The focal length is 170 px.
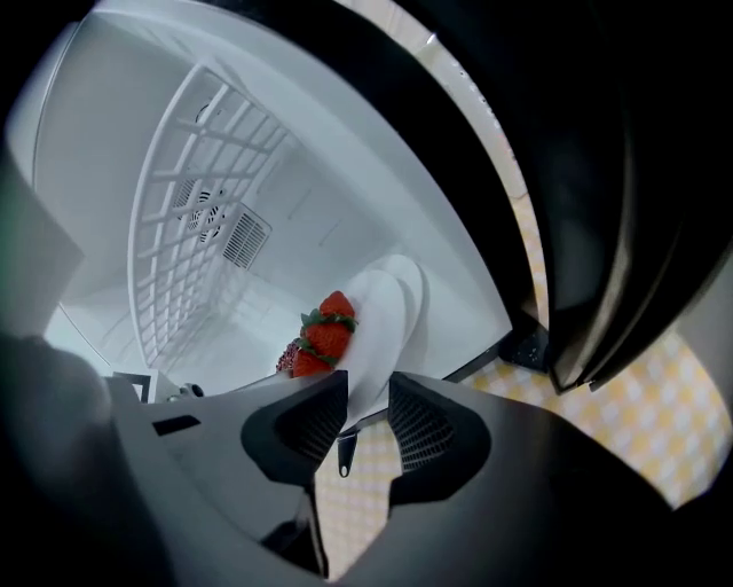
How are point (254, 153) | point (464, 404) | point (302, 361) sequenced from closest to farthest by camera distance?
point (464, 404) < point (302, 361) < point (254, 153)

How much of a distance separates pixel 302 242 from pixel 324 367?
180mm

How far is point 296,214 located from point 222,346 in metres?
0.270

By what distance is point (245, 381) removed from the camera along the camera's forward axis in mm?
247

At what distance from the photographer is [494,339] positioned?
8.1cm

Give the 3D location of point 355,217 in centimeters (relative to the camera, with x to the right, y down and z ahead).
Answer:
(-1.7, -9.6, 22.9)

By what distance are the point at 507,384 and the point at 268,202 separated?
32.8cm

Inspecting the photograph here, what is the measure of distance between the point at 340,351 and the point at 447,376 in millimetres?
91

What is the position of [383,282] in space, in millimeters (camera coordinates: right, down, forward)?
(14, -4, 162)

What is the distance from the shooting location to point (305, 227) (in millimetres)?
233

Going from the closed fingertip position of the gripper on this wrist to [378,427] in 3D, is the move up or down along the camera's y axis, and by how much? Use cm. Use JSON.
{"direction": "down", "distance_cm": 9.5}

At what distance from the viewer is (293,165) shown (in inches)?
7.49

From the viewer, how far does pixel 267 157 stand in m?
0.173

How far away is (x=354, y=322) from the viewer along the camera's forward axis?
0.157 metres

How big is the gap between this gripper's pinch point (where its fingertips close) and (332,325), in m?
0.055

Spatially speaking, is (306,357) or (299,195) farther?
(299,195)

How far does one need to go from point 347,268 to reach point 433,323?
0.181 meters

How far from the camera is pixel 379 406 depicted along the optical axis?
113 millimetres

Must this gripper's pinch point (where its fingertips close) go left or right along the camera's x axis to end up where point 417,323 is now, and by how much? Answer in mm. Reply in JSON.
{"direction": "right", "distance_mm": 42}

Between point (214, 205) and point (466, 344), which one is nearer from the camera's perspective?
point (466, 344)

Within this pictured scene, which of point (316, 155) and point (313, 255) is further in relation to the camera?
point (313, 255)

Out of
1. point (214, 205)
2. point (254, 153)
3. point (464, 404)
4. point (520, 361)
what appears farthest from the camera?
point (214, 205)

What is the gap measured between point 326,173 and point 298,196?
0.050 metres

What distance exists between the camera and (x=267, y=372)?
28.8 cm

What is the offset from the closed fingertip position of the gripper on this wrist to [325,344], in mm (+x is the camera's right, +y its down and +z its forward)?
(-30, -2, 40)

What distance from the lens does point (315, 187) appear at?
208 mm

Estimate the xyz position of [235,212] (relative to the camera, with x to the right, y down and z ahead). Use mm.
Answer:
(-193, -108, 205)
